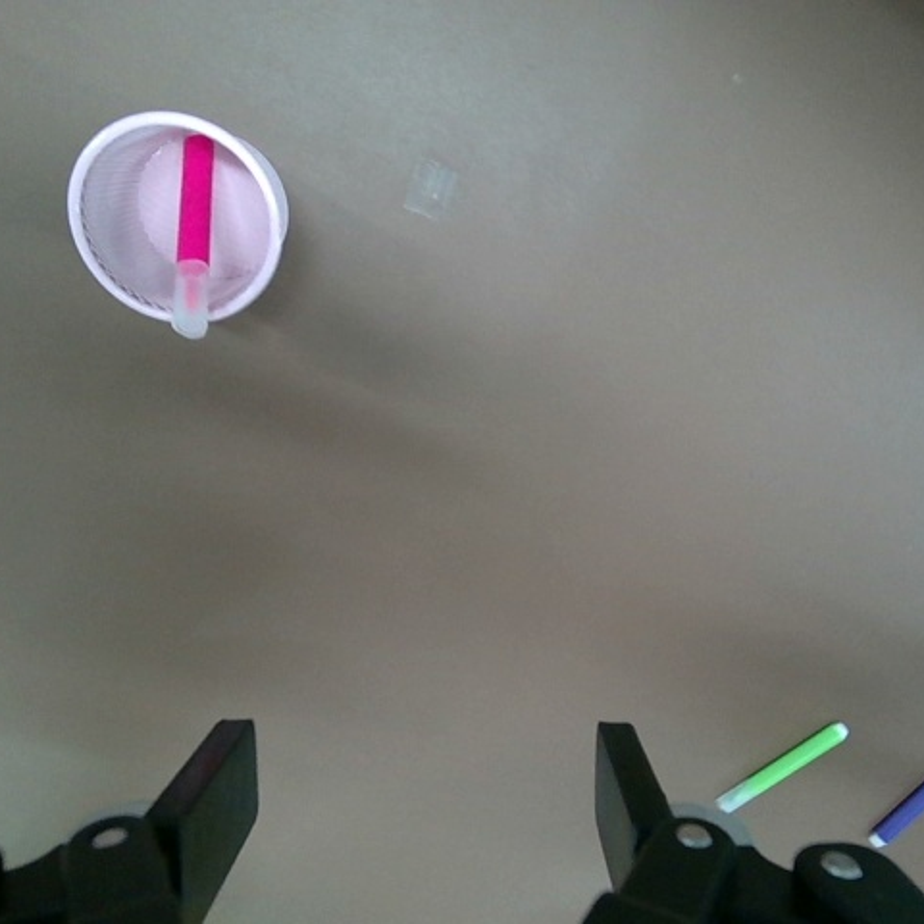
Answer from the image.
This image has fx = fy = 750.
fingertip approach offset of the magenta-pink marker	18.7 centimeters
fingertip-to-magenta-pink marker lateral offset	11.9 centimeters left
